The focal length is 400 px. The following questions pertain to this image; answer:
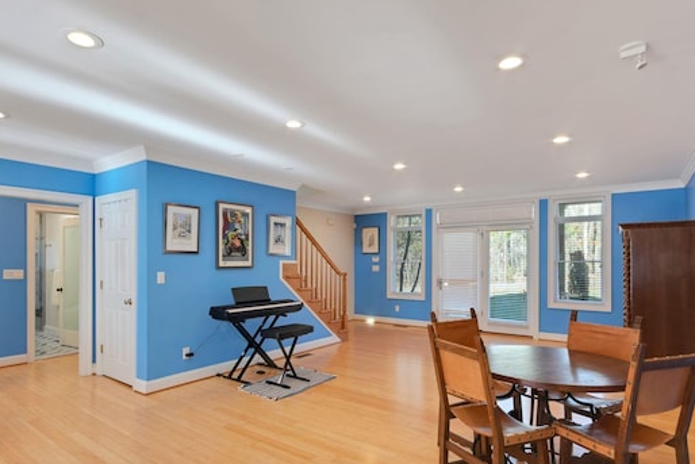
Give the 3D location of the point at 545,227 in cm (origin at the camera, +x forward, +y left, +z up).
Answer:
(651, -318, 5)

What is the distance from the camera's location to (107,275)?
4.27m

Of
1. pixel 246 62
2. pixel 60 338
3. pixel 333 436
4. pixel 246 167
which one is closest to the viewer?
pixel 246 62

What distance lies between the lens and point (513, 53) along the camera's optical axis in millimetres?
2176

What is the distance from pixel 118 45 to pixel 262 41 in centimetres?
75

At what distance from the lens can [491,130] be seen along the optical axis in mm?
3473

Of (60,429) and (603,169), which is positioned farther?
(603,169)

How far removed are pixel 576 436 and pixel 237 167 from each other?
410 centimetres

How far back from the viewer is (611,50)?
2.17m

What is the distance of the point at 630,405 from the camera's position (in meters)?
1.70

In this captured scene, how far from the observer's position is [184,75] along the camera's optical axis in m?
2.39

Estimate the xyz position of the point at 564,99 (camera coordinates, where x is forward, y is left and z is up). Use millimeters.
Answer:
(2810, -1472, 894)

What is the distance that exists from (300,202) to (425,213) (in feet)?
7.89

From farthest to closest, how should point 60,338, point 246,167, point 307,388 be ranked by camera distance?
point 60,338 > point 246,167 > point 307,388

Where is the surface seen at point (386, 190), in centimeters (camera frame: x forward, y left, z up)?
(641, -61, 65)

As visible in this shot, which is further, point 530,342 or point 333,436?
point 530,342

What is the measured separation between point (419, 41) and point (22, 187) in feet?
13.6

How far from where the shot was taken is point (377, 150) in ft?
13.4

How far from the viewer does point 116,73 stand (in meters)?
2.37

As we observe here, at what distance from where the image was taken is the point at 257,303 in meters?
4.59

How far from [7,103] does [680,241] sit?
238 inches

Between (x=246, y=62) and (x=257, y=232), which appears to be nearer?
(x=246, y=62)

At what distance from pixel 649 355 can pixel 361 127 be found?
12.9 ft
